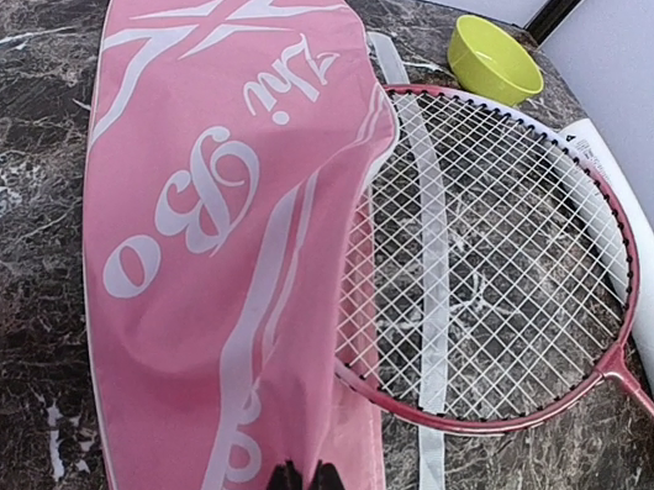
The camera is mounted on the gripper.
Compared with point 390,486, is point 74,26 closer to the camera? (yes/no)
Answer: no
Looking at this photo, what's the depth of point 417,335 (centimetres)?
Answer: 26.5 centimetres
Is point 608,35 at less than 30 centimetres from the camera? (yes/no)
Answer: no
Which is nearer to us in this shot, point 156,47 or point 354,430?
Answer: point 354,430
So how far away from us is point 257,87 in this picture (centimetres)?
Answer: 27.9 centimetres
